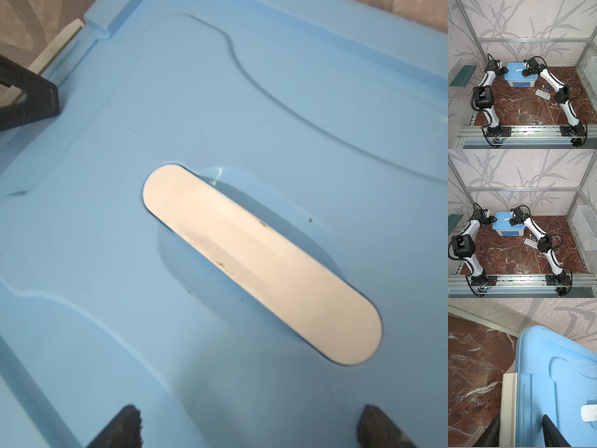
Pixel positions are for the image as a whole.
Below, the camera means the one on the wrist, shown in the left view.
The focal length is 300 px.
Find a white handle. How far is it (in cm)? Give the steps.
Location: (259, 261)
Opposite edges: (153, 172), (375, 352)
Size in the image = √((375 - 153)² + (352 - 172)²) = 286 px
Actual size ≈ 11.1 cm
Distance from the camera = focal length · actual size / size in the image = 300 · 11.1 / 286 = 11.6 cm
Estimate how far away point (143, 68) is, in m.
0.16
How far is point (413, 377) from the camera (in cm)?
9.5
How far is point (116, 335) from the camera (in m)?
0.12
